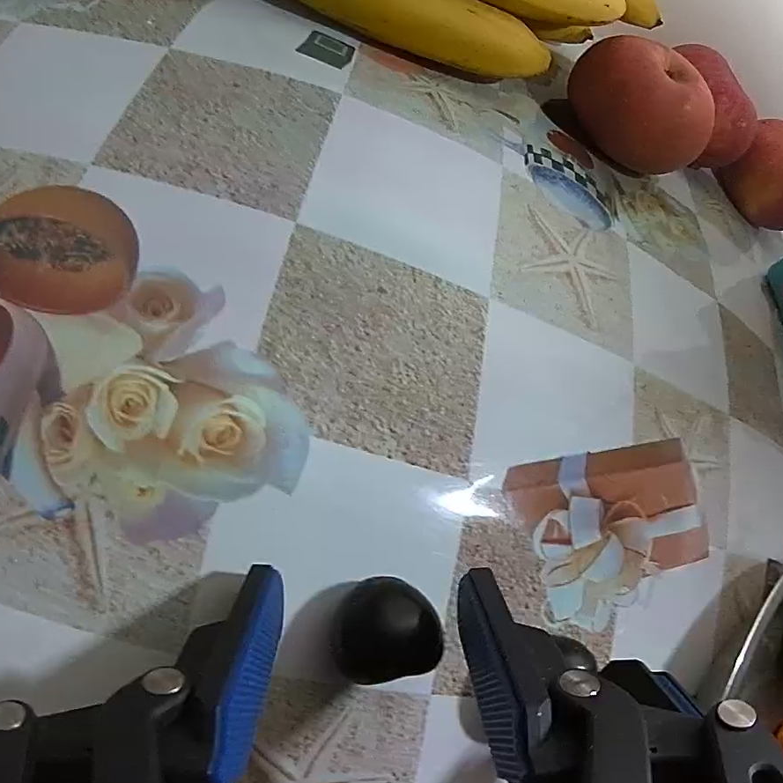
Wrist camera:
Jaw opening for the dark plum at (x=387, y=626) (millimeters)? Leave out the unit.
26

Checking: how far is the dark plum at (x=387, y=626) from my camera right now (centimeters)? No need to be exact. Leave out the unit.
12

